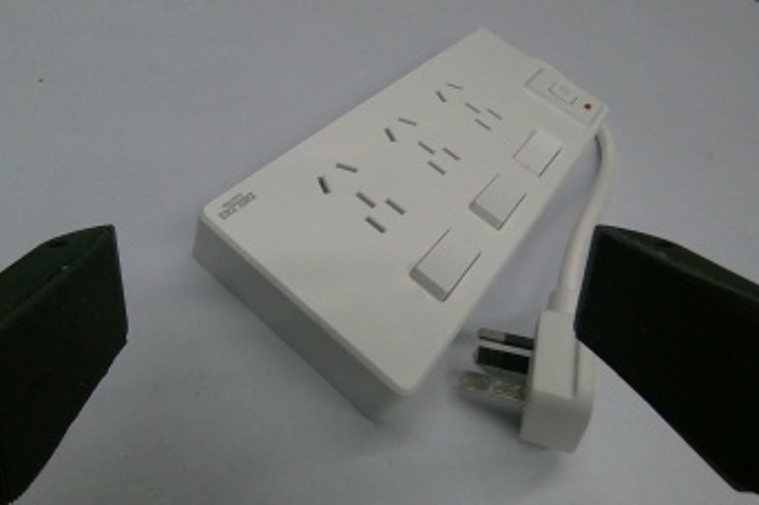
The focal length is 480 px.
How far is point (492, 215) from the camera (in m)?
0.18
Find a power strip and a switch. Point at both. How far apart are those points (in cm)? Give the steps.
Power strip: at (361, 238), depth: about 16.1 cm
Switch: at (448, 262), depth: about 16.2 cm
Difference in the image plane: about 3.0 cm
Depth difference = 16.2 - 16.1 = 0.1 cm
Straight-line distance = sqrt(difference in the image plane^2 + depth difference^2) = sqrt(3.0^2 + 0.1^2) = 3.0 cm
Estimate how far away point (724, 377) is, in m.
0.07
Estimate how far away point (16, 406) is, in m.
0.06
